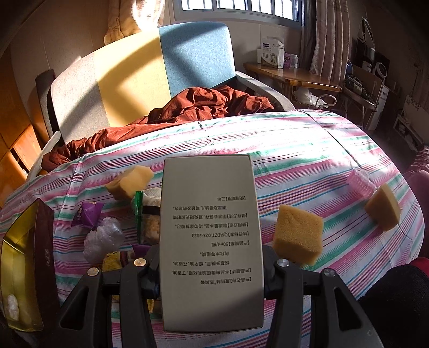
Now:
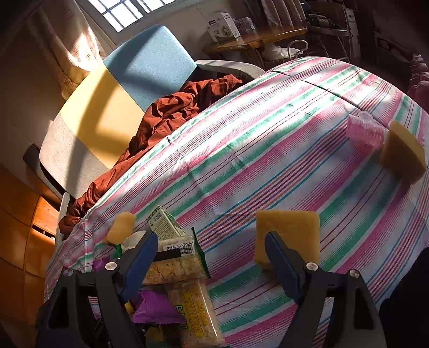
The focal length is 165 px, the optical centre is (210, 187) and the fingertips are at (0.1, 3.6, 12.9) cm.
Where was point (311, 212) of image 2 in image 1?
[320, 218]
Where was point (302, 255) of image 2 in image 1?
[309, 245]
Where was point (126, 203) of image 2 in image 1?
[139, 161]
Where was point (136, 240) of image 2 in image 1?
[157, 193]
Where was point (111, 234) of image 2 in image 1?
[126, 180]
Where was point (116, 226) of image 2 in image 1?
[133, 174]
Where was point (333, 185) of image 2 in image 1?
[330, 210]
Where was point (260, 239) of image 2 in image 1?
[280, 225]
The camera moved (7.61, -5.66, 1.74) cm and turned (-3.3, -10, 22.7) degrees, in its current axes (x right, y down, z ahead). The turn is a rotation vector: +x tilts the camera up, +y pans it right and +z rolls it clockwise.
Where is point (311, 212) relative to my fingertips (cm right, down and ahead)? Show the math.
Match in image 1: (320, 218)
Lens distortion: too large to triangulate
Depth ~ 13.1 cm
Right of the camera ~ 9.3 cm
Down from the camera ~ 2.4 cm
Offset = (right, down, depth) - fingertips = (9.3, 2.4, 13.1) - (0.1, 3.6, 12.9) = (9.2, -1.2, 0.2) cm
Between the fingers? no
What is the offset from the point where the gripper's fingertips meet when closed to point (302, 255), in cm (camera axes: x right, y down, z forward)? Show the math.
Match in image 1: (309, 245)
Lens distortion: too large to triangulate
Depth ~ 11.4 cm
Right of the camera ~ 7.7 cm
Down from the camera ~ 5.8 cm
Offset = (right, down, depth) - fingertips = (7.7, 5.8, 11.4) - (0.1, 3.6, 12.9) = (7.6, 2.2, -1.5) cm
Between the fingers? no
